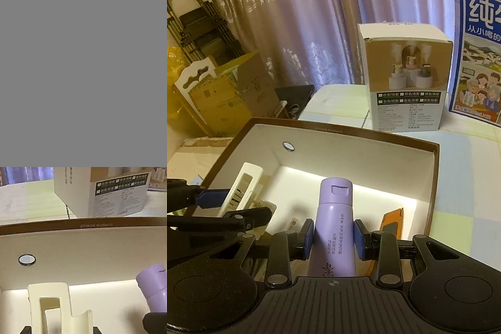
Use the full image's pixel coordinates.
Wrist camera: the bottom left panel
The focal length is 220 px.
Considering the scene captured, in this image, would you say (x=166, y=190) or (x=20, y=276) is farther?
(x=166, y=190)

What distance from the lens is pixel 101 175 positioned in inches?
12.52

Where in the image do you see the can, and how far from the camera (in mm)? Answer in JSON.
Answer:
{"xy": [158, 294], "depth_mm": 173}

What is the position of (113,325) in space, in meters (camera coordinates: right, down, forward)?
(0.040, 0.096, 0.269)

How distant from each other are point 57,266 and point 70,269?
1.8cm

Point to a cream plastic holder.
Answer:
[55,323]

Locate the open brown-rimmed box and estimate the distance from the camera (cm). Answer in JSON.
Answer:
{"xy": [84, 223], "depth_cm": 22.4}

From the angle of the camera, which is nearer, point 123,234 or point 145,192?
point 123,234

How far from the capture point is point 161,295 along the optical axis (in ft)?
0.563

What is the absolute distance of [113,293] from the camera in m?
0.301

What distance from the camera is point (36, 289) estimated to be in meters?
0.152

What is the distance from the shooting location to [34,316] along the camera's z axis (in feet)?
0.463

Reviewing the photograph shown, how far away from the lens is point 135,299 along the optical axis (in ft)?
0.974

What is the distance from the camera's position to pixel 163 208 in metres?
0.450

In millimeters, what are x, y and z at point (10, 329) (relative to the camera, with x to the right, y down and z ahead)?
(-91, 99, 252)

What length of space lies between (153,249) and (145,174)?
0.163 m

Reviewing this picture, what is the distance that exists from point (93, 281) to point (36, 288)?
159 millimetres

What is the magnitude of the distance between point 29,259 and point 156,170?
357 mm

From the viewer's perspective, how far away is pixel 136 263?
0.941 ft

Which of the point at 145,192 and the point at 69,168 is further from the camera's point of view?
the point at 145,192
